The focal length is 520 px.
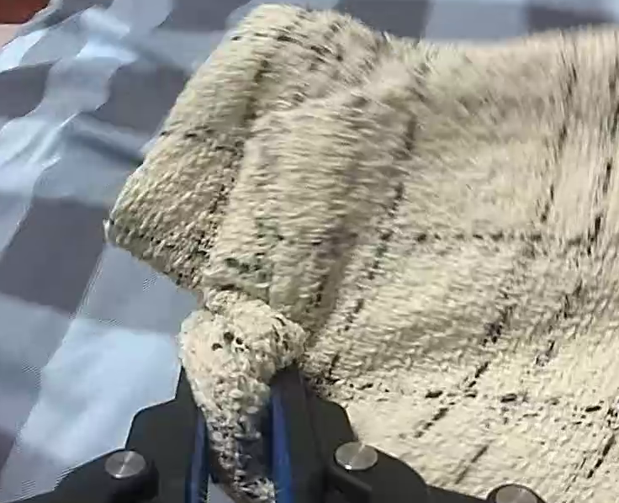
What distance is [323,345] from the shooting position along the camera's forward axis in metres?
0.132

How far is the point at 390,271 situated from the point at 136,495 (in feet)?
0.290

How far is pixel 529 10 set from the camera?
28.3 cm

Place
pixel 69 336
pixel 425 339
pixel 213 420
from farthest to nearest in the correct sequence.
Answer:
1. pixel 69 336
2. pixel 425 339
3. pixel 213 420

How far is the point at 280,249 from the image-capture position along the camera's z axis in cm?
12.6

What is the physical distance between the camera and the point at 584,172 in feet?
0.441

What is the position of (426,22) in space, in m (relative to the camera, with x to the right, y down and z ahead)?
(0.074, -0.136, 0.283)

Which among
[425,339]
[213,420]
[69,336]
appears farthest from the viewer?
[69,336]

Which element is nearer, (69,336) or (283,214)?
(283,214)

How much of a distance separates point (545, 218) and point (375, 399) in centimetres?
6.7

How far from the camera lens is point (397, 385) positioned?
127 mm

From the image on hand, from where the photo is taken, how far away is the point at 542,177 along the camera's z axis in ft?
0.451

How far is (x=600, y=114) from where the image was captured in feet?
0.445

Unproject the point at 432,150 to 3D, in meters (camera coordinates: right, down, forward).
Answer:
(0.036, -0.029, 0.145)

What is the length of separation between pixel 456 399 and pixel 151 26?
11.97 inches

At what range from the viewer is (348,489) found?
72 millimetres

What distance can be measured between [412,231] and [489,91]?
5.1 cm

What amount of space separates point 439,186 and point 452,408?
6.1 centimetres

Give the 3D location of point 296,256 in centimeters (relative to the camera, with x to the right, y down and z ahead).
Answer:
(-0.3, 0.1, 12.7)

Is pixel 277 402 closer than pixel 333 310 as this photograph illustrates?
Yes

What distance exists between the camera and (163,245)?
0.131 meters

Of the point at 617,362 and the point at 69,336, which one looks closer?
the point at 617,362

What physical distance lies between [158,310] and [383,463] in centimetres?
12.9
